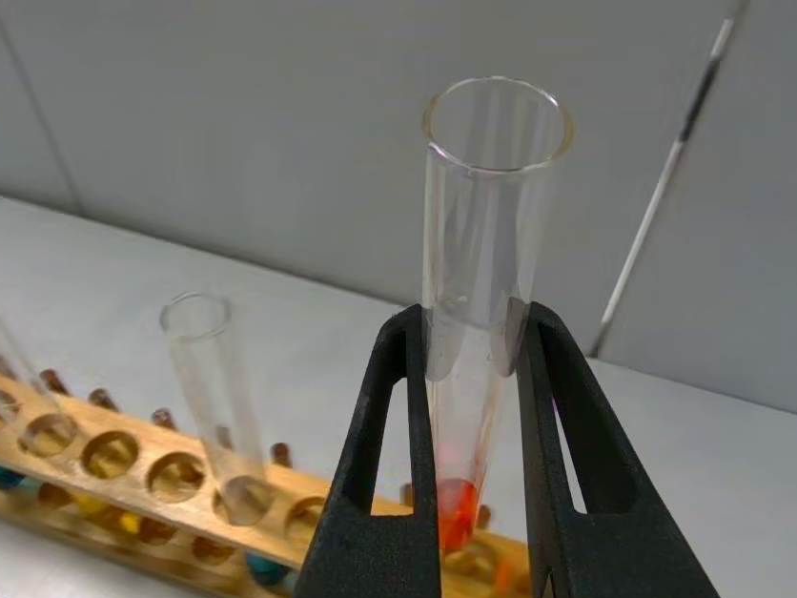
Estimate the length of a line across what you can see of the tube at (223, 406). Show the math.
True size: about 1.6 cm
Edges: (194, 416), (249, 398)
Size in the image = sqrt((249 - 194)^2 + (416 - 398)^2) = 58 px
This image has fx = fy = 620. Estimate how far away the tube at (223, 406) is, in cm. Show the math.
Distance = focal length * true size / size in the image = 620 * 1.6 / 58 = 17.1 cm
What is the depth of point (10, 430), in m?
0.252
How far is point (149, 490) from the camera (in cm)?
24.0
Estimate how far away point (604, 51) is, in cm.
27.4
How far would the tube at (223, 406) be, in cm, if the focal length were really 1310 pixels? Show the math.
Distance = focal length * true size / size in the image = 1310 * 1.6 / 58 = 36.1 cm
